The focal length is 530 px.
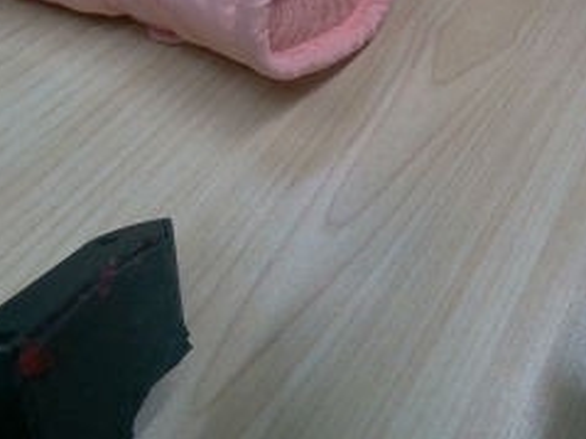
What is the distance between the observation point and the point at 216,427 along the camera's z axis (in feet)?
0.35

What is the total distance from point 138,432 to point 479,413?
0.218 feet

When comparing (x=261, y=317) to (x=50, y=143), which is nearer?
(x=261, y=317)

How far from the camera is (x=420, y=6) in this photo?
176 mm

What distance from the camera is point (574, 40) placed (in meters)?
0.16

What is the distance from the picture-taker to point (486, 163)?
135mm

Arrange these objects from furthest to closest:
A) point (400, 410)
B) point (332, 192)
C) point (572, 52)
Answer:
point (572, 52) → point (332, 192) → point (400, 410)

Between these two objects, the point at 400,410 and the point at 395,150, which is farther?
the point at 395,150

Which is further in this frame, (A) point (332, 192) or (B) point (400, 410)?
(A) point (332, 192)

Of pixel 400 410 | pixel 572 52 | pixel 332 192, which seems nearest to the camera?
pixel 400 410

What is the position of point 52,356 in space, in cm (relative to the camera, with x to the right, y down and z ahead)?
(-2.6, 1.5, 6.5)

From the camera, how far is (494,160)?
13.5cm

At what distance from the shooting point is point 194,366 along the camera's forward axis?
114 millimetres

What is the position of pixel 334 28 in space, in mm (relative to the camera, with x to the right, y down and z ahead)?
(13, -57, 158)

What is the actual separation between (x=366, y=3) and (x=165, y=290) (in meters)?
0.12

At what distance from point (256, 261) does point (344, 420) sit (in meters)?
0.04

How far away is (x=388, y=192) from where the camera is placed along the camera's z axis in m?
0.13

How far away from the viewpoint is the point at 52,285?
0.238 feet

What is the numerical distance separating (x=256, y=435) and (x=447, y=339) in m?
0.04

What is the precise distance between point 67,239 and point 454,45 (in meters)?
0.12

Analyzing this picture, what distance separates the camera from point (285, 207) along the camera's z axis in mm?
135

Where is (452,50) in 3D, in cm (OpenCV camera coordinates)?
(5.0, -5.3, 16.2)

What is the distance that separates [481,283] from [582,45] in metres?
0.10
